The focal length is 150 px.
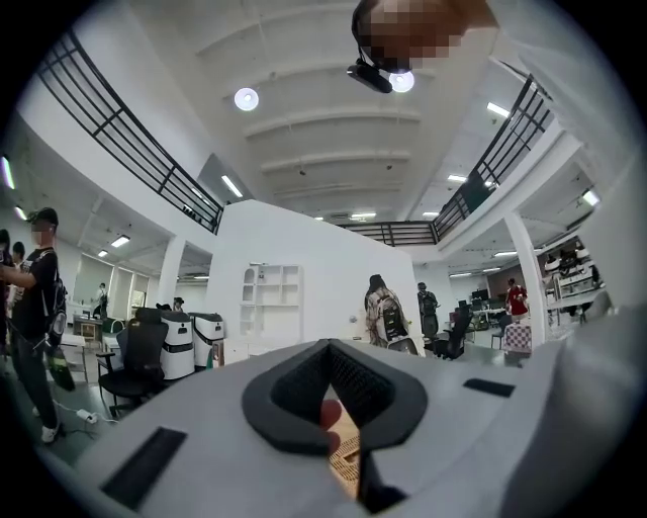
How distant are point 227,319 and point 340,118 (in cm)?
549.7

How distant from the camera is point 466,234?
105.30 inches

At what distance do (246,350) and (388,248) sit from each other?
2.610 metres

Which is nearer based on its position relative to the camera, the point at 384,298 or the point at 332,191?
the point at 384,298

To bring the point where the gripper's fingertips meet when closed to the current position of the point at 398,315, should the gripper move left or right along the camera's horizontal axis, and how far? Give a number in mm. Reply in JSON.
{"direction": "right", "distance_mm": 829}

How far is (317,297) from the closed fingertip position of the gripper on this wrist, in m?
2.307

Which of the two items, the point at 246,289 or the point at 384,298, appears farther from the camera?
the point at 246,289

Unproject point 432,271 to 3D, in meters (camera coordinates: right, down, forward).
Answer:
(3.710, 0.445, 4.632)

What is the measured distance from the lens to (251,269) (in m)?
2.352

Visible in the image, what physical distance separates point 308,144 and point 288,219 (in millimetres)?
3071

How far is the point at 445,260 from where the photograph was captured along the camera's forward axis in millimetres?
3745

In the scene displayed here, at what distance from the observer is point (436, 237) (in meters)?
3.823

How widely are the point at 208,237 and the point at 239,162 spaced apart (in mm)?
2559

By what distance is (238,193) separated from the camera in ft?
16.105

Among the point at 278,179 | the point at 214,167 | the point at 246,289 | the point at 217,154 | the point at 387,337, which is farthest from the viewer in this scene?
the point at 278,179

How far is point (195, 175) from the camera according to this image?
8.387 ft

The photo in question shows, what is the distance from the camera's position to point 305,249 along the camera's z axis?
8.634ft

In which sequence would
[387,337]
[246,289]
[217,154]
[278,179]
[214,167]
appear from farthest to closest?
1. [278,179]
2. [214,167]
3. [217,154]
4. [246,289]
5. [387,337]

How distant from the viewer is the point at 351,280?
2378mm

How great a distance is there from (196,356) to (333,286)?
93.37 inches

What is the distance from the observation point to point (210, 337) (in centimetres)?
184.0

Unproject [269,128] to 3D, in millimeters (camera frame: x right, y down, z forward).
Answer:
(-1604, -3773, 3495)

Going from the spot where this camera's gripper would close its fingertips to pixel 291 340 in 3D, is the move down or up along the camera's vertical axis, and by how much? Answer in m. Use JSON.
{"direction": "down", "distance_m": 1.118}

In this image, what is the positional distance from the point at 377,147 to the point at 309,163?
226.9 centimetres

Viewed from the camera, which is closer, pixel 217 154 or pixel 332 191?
pixel 217 154

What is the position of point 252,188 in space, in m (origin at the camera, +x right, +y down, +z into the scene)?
(-2.373, -2.299, 4.468)

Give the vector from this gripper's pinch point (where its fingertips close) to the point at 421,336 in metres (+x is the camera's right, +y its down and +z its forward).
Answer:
(1.257, 0.968, 1.575)
